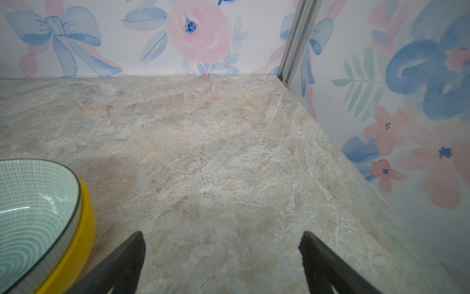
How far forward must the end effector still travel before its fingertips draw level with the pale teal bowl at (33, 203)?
Looks like 4.3 cm.
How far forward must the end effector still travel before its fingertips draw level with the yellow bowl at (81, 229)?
Looks like 1.4 cm.
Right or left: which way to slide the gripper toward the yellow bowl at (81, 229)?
Confirmed: left.
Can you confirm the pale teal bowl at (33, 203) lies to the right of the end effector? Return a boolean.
false
